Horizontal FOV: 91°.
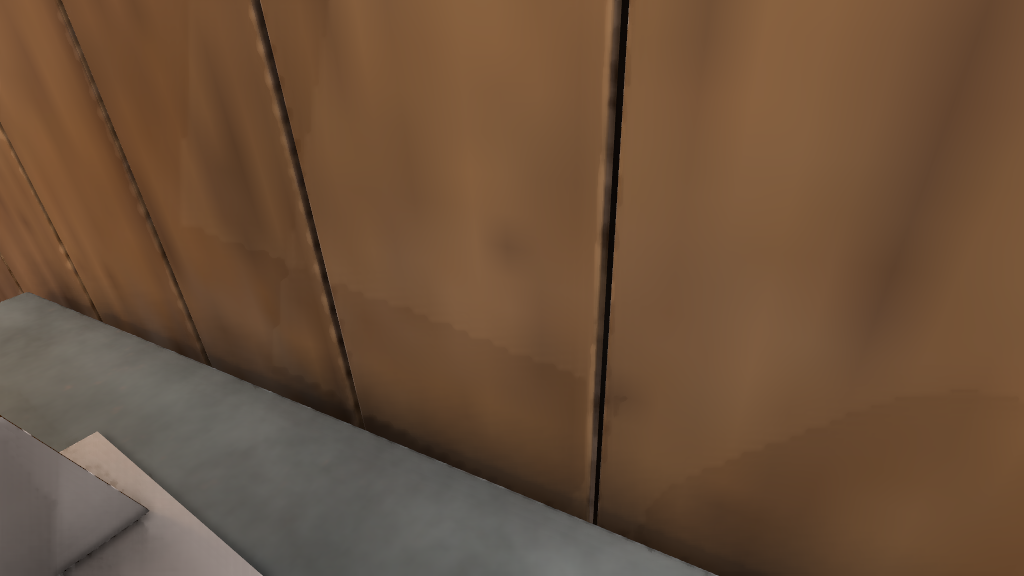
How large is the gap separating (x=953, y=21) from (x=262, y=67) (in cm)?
23.2

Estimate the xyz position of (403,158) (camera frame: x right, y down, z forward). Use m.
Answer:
(-0.043, -0.052, 0.202)

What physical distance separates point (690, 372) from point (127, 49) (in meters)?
0.31

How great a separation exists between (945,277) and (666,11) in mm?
103

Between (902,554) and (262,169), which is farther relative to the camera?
(262,169)

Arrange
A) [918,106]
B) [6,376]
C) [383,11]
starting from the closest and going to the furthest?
1. [918,106]
2. [383,11]
3. [6,376]

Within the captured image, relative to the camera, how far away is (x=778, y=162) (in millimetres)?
140

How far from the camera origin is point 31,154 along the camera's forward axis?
35.7cm

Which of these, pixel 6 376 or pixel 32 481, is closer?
pixel 32 481

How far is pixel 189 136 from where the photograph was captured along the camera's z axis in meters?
0.26

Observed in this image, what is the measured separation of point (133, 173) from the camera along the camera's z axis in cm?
30.4

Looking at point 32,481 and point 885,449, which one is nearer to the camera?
point 885,449

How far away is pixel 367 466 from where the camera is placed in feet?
0.87

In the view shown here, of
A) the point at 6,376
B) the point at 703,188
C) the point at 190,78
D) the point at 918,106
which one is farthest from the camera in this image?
the point at 6,376

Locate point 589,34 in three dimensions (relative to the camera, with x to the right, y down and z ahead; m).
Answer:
(0.023, -0.075, 0.149)

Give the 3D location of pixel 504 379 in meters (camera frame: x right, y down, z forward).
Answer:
(-0.003, 0.042, 0.232)

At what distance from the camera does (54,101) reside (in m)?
0.31

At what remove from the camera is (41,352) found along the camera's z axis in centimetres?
37.3

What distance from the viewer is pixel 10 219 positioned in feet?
1.42

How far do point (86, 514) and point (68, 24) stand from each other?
0.819ft

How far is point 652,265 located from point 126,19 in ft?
0.90

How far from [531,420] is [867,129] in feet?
0.56

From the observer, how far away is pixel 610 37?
0.15 metres
